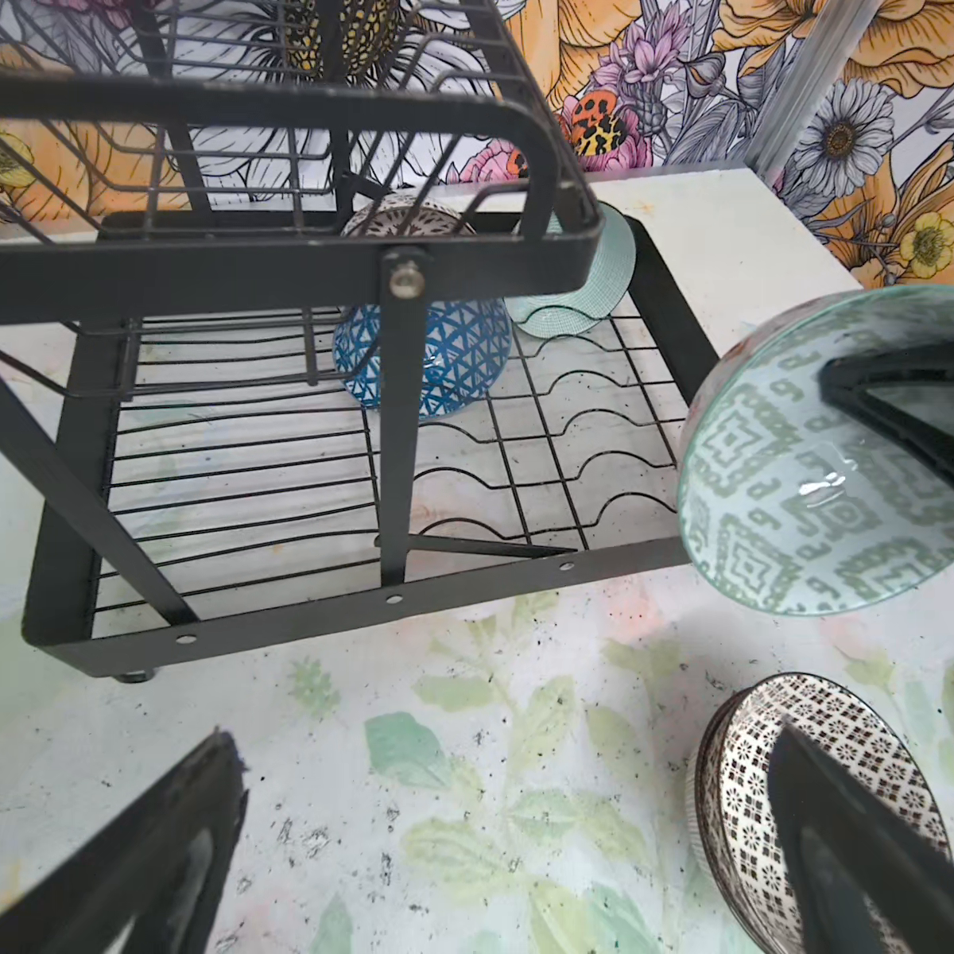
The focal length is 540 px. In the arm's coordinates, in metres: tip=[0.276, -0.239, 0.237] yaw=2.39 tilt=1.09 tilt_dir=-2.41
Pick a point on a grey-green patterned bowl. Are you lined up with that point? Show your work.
Grey-green patterned bowl: at (780, 495)
Where the gripper would land if it went straight down: (425, 832)
Error right in the image ≈ 0.135 m
Error up in the image ≈ 0.109 m
Image right, in the arm's axes = (cos(yaw), sin(yaw)) = (cos(2.39), sin(2.39)) = (-0.731, 0.683)
Image up, in the arm's axes = (-sin(yaw), cos(yaw)) = (-0.683, -0.731)
Move = error right * image right + error up * image up = 0.135 * (-0.731, 0.683) + 0.109 * (-0.683, -0.731) = (-0.173, 0.013) m
New position = tip + move = (0.276, -0.239) + (-0.173, 0.013) = (0.103, -0.226) m
Length of the move = sqrt((-0.173)^2 + 0.013^2) = 0.173 m
Lined up (within 0.02 m)? 0.173 >= 0.02, so no
